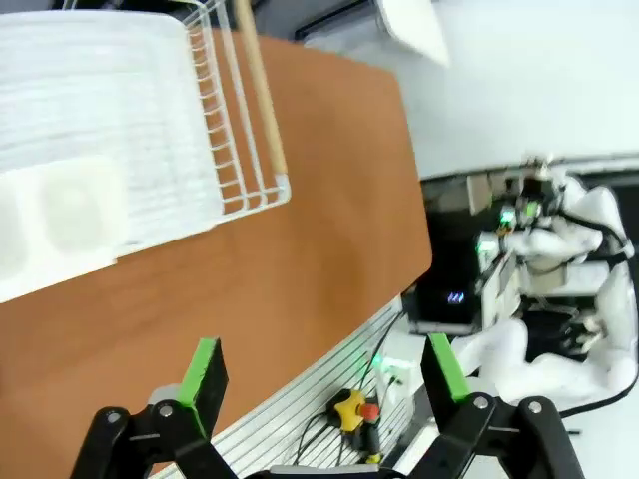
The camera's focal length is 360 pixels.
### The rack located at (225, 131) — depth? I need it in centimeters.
48.7 cm

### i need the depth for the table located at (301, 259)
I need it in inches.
23.6 in

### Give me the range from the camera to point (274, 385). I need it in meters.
0.530 m

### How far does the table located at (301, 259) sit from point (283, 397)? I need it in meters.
0.283 m

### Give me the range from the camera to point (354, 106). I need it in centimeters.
76.6 cm

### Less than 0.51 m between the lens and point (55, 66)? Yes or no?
yes

